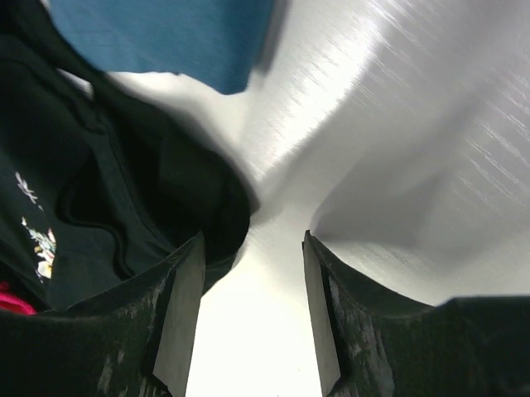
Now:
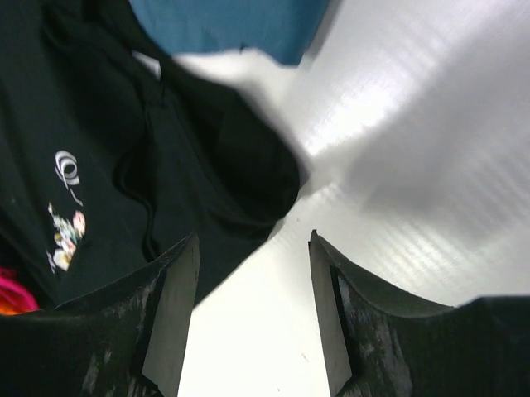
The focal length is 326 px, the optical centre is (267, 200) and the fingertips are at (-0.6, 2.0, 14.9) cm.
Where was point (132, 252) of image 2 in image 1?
[108, 269]
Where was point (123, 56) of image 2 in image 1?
[50, 75]
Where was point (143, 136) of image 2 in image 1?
[89, 161]
